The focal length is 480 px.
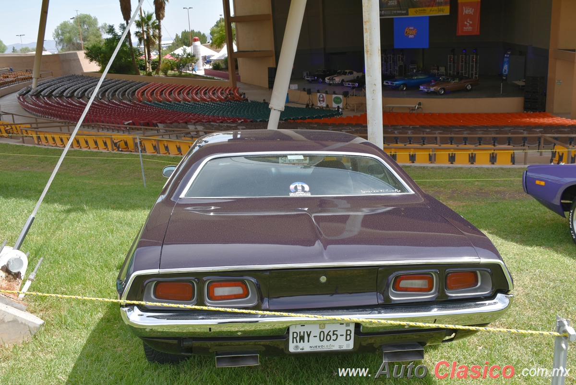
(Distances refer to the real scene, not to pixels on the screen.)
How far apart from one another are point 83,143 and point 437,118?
18.4 meters

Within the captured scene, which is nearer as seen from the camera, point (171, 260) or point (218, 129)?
point (171, 260)

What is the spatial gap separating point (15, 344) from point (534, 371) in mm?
3523

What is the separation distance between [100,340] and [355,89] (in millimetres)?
38098

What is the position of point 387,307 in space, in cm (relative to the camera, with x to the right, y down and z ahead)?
(54, 63, 262)

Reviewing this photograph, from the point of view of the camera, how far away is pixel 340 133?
4758mm

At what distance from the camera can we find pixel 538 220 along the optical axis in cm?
688

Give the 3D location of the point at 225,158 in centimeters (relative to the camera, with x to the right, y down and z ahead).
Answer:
(-49, -27, 380)

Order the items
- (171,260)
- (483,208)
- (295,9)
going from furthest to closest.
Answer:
1. (295,9)
2. (483,208)
3. (171,260)

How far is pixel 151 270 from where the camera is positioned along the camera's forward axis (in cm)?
246

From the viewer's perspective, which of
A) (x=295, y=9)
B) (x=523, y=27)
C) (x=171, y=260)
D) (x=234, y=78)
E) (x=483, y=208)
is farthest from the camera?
(x=234, y=78)

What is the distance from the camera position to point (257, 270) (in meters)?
2.48

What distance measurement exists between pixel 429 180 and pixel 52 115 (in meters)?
27.4

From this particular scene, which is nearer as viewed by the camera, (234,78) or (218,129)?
(218,129)

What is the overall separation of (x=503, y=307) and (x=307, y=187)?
1581mm

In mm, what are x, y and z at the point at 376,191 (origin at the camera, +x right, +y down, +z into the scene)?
(675, -11, 3678)

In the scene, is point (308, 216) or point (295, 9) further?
point (295, 9)

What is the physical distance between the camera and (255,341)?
258 cm

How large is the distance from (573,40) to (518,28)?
29.9 feet

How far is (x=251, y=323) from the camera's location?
2.46m

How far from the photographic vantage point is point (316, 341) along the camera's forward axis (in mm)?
2604

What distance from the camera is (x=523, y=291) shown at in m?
4.19

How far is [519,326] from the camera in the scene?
3633mm
